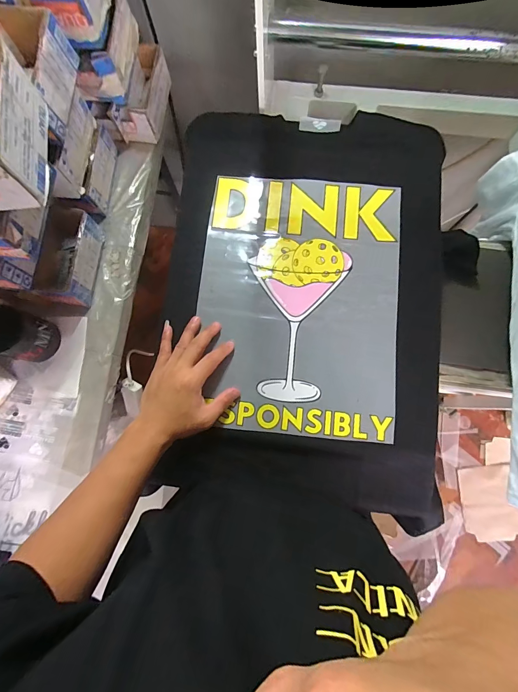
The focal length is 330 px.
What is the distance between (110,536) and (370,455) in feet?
1.092

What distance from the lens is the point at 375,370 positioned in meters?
0.460

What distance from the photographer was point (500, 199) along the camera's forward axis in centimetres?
57.7

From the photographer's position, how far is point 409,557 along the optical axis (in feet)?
3.976

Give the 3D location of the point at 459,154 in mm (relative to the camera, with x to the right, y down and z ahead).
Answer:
(573, -546, 937)

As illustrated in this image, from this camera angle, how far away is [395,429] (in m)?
0.448

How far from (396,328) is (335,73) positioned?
59.3cm

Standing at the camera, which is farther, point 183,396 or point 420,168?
point 420,168

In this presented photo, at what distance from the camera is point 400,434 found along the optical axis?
44.7cm

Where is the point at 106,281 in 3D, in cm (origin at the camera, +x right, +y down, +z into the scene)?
(-29.3, -12.4, 63.2)

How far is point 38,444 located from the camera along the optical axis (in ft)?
1.926

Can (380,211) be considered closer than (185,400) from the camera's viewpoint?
No

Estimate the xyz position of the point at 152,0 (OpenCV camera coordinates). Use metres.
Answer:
(-0.207, -0.670, 0.638)

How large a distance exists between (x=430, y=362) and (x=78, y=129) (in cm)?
68.0

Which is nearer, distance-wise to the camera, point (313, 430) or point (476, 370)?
point (313, 430)

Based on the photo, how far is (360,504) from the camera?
0.444 metres

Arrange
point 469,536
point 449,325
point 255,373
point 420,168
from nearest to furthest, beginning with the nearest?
point 255,373, point 420,168, point 449,325, point 469,536

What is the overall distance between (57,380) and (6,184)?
36.4 cm

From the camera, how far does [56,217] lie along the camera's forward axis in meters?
0.592

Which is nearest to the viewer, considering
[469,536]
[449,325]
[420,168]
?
[420,168]

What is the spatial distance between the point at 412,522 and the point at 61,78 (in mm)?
832

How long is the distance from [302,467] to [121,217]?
22.57 inches

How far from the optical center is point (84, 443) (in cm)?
58.9
